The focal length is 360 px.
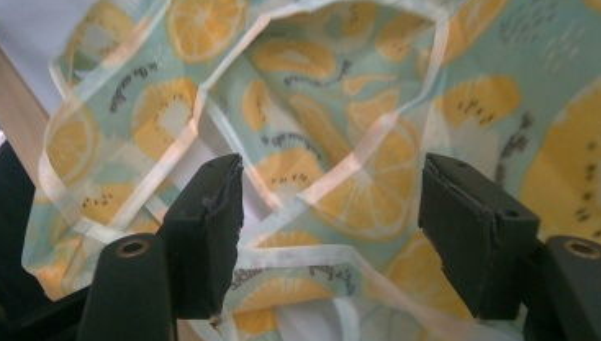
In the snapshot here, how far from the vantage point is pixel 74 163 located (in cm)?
17.1

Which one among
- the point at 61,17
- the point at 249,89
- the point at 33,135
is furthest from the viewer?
the point at 61,17

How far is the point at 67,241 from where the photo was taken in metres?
0.162

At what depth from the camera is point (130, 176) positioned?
0.579 feet

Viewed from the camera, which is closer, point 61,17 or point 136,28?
point 136,28

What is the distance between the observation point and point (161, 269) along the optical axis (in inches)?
2.43

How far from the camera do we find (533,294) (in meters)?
0.066

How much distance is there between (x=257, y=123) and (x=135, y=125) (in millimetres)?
65

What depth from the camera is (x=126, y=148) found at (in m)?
0.180

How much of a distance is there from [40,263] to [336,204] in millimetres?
135

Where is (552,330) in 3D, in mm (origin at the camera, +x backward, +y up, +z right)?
(-61, -28, 44)

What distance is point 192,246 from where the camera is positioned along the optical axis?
7.1cm

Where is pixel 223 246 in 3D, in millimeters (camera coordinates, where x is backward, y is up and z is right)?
(-81, -17, -17)

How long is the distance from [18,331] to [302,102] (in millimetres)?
132

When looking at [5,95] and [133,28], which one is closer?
[133,28]

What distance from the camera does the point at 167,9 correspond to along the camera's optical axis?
0.183 metres

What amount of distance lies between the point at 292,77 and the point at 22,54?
0.205 meters

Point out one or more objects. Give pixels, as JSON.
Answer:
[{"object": "cloth", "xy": [529, 87]}]
